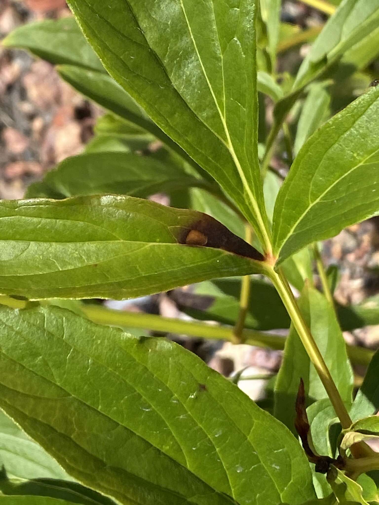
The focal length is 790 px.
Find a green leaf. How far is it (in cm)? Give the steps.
Pixel: (111, 176)
Edges: (29, 187), (200, 179)
Size in pixels = √((200 − 29)² + (187 − 179)²) = 171 px
Actual size ≈ 7.3 cm
Depth = focal length × actual size ÷ size in pixels = 790 × 7.3 ÷ 171 = 33.7 cm
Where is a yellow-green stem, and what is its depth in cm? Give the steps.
Pixel: (311, 347)
Edges: (273, 269), (349, 425)
Size in pixels = √((349 − 273)² + (425 − 269)²) = 174 px
Actual size ≈ 5.5 cm
Depth = focal length × actual size ÷ size in pixels = 790 × 5.5 ÷ 174 = 25.0 cm
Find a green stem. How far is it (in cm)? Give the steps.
Pixel: (178, 326)
Edges: (82, 311), (282, 343)
Size in pixels = √((282 − 82)² + (343 − 311)²) = 203 px
Actual size ≈ 8.4 cm
Depth = focal length × actual size ÷ size in pixels = 790 × 8.4 ÷ 203 = 32.7 cm
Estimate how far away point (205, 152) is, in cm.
24.4
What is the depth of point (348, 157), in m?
0.237
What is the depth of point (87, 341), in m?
0.231
